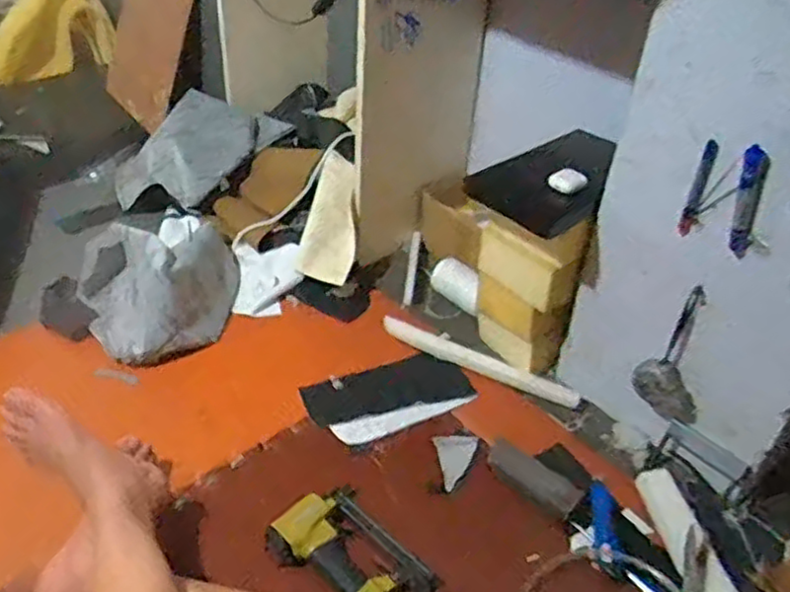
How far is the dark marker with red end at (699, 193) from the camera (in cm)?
85.7
